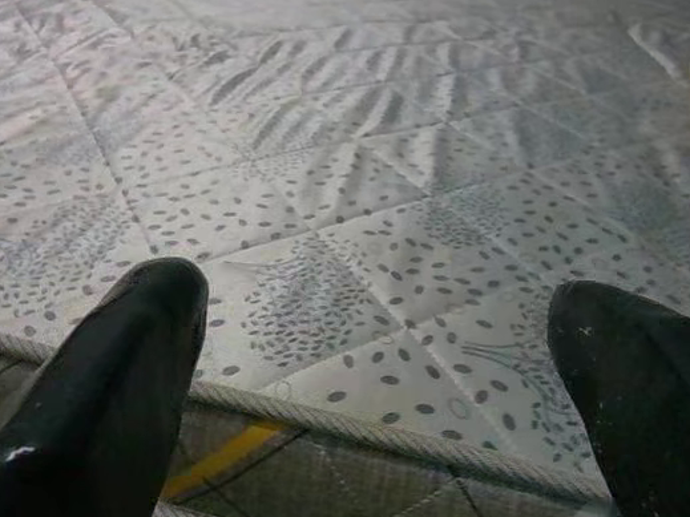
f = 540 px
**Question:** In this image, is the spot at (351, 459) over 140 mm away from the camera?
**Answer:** yes

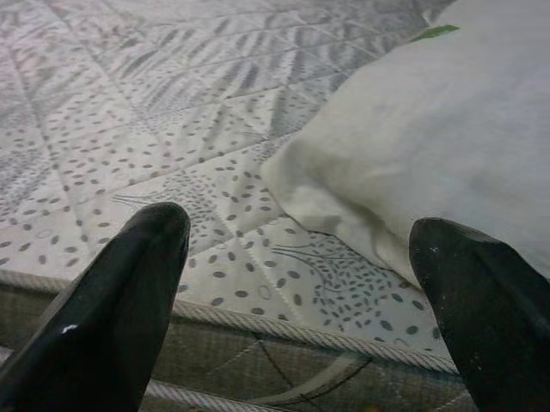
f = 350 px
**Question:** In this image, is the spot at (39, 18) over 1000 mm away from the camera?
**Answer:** no

